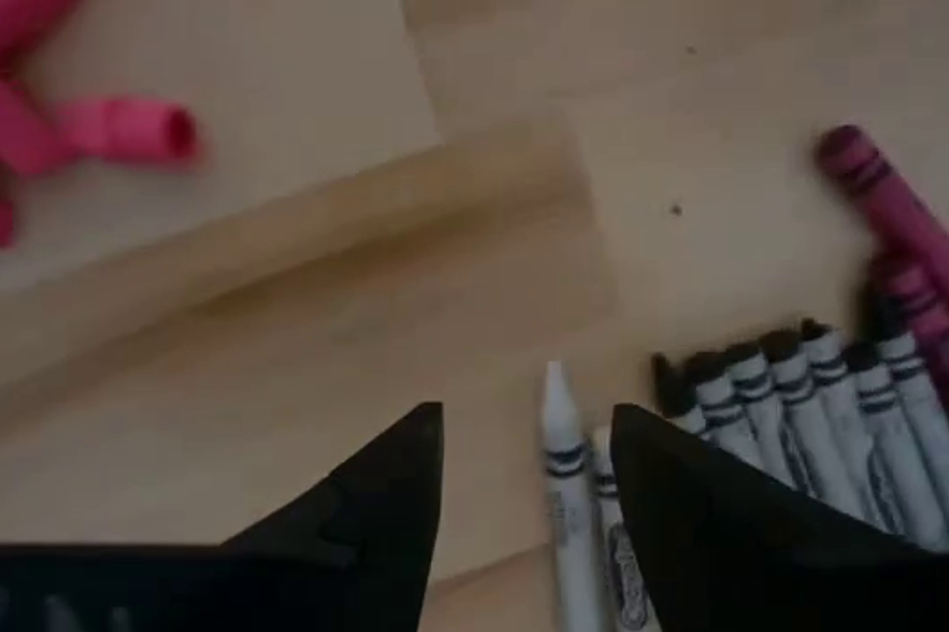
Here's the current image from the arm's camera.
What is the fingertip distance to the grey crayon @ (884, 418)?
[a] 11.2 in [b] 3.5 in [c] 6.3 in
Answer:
b
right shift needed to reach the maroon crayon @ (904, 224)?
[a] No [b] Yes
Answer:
b
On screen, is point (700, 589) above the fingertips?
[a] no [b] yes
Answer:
a
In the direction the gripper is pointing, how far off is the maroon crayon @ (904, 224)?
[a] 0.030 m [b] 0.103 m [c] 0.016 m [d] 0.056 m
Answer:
a
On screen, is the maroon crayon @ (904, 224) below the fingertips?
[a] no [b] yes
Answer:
a
